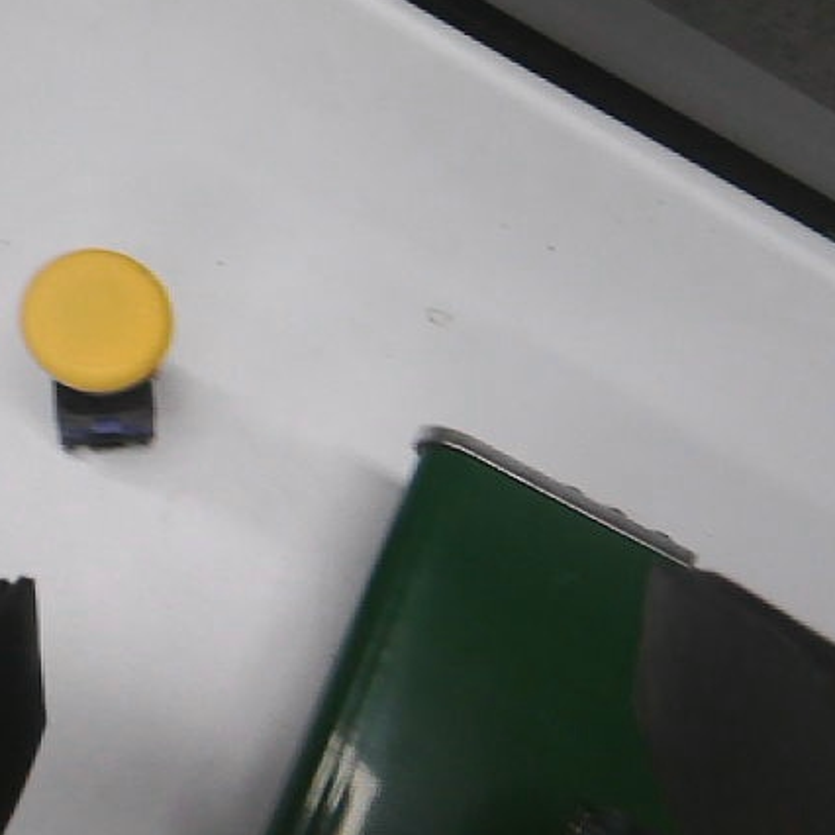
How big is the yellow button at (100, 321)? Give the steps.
True size ≈ 3.7 cm
Opposite edges: (22, 321), (171, 321)
Size in the image = 171 - 22 = 149 px
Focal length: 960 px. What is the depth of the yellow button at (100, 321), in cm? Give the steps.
Depth = focal length · true size / size in the image = 960 · 3.7 / 149 = 23.8 cm
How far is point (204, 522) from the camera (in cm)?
30.9
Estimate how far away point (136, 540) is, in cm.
30.3
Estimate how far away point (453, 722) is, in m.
0.24
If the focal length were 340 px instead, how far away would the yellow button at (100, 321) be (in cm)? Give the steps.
Depth = focal length · true size / size in the image = 340 · 3.7 / 149 = 8.4 cm
